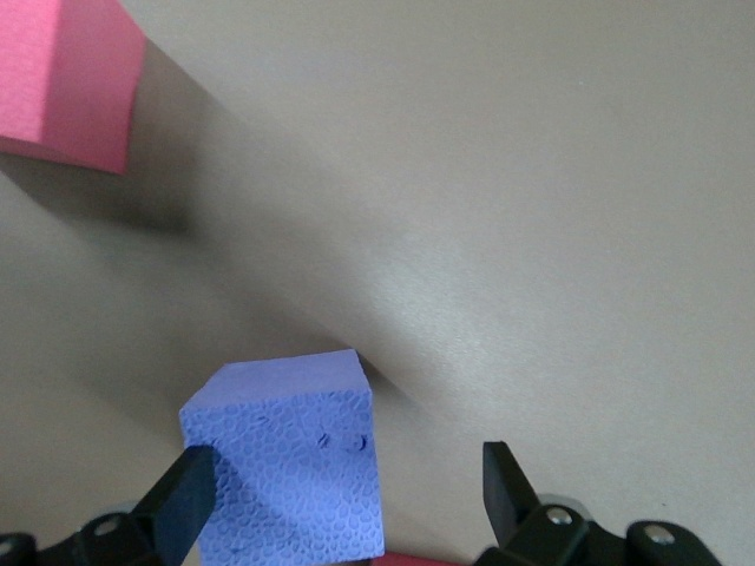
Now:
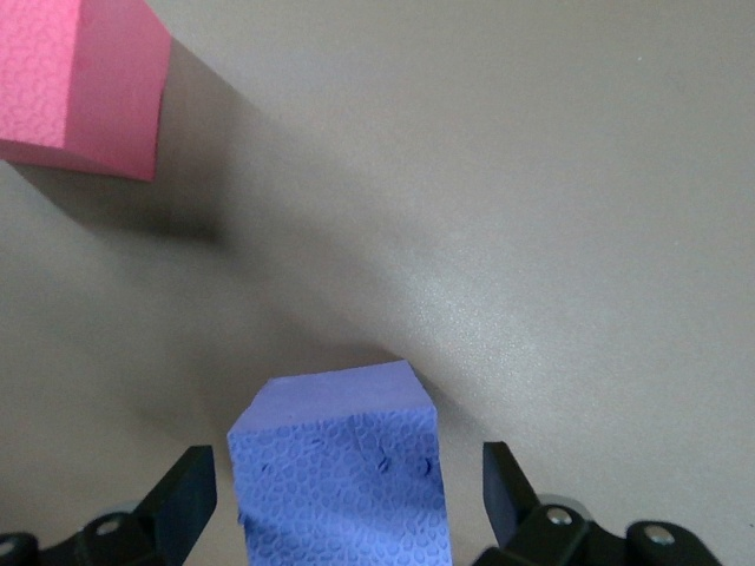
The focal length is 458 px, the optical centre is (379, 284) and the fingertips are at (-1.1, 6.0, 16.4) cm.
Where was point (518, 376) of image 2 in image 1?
[463, 368]
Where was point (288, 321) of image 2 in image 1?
[250, 311]
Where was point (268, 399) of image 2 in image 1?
[221, 381]
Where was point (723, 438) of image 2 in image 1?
[643, 426]
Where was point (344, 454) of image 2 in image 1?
[287, 430]
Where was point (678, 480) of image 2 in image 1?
[603, 464]
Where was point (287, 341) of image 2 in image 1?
[249, 329]
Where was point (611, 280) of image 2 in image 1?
[551, 282]
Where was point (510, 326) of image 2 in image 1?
[457, 321]
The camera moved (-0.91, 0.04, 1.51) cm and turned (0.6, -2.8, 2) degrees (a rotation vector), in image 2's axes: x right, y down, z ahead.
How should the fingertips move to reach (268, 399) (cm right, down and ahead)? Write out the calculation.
Same point in image 1: (221, 381)
Lens distortion: small, but the point shifts too little to triangulate reliably
Estimated depth ≈ 16.0 cm
Right of the camera = (x − centre x) × depth / focal length = (268 − 379) × 16.0 / 458 = -3.9 cm
Down from the camera = (y − centre y) × depth / focal length = (399 − 284) × 16.0 / 458 = 4.0 cm
From the fingertips = (right, down, depth) − fingertips = (-3.9, 4.0, 16.0) − (-1.1, 6.0, 16.4) = (-2.8, -2.0, -0.4) cm
If I closed now, would that point be between the fingertips? no
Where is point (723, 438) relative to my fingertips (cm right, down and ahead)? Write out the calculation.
Same point in image 1: (643, 426)
Lens distortion: small
Corrected for the turn = (643, 426) rotated by (-0.6, 2.8, -2) degrees = (680, 426)
Parallax in x = 680 − 723 = -43 px
Pixels from centre = 680 − 379 = 301 px
Depth = (focal length × move right − pixels from centre × move ahead) / parallax = (458 × (-0.91) − 301 × 1.51) / (-43) = (-416.78 − 454.51) / (-43) = -871.29 / (-43) = 20.3 cm
Right of the camera ≈ 15.4 cm
Down from the camera ≈ 6.9 cm
From the fingertips = (right, down, depth) − fingertips = (15.4, 6.9, 20.3) − (-1.1, 6.0, 16.4) = (16.5, 0.9, 3.9) cm
If I closed now, would that point be between the fingertips? no
